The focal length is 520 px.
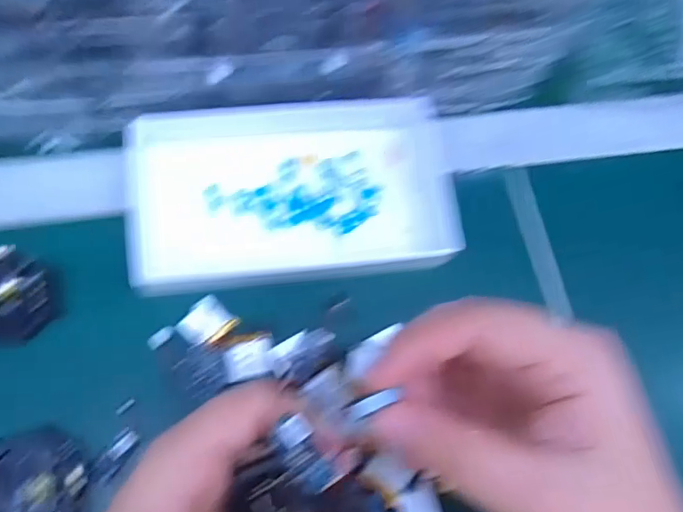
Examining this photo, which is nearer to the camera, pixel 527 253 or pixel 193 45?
pixel 193 45

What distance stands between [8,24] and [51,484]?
0.231m

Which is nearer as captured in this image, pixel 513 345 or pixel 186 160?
pixel 513 345

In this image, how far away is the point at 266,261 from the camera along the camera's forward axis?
301 millimetres

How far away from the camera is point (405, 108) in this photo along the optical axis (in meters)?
0.337

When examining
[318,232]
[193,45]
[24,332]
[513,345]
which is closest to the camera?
[513,345]

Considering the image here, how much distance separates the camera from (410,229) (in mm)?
318

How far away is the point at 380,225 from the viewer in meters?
0.318

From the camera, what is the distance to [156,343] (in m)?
0.268

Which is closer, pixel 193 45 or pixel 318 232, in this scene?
pixel 193 45

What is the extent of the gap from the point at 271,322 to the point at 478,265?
142 millimetres

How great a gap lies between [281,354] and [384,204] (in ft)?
0.369

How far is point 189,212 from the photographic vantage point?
29.8 cm

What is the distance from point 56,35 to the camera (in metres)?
0.258

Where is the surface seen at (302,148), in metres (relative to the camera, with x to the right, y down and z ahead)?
(-0.025, -0.067, 0.325)

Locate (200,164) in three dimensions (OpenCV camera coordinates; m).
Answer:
(-0.086, -0.055, 0.307)

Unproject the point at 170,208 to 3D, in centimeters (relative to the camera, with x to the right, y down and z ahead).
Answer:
(-10.0, -2.8, 29.4)

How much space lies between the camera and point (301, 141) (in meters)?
0.326

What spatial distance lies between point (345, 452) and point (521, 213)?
8.77 inches

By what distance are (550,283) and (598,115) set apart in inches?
5.14

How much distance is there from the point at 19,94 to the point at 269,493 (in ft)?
0.863

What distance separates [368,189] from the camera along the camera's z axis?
0.325 metres

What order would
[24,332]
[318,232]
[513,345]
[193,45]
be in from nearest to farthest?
[513,345] < [24,332] < [193,45] < [318,232]
